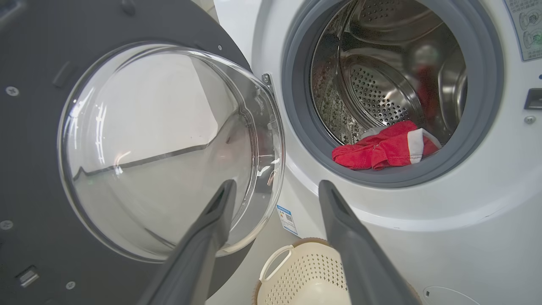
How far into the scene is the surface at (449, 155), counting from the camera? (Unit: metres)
Looks like 0.255m.
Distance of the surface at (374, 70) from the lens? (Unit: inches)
Approximately 20.9in.
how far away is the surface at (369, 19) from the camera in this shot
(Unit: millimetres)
Roughly 469mm from the viewpoint.
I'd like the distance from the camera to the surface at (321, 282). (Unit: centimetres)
That's 48.2cm.
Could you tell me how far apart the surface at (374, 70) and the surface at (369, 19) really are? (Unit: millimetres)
That's roughly 122mm.
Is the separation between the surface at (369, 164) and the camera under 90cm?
yes
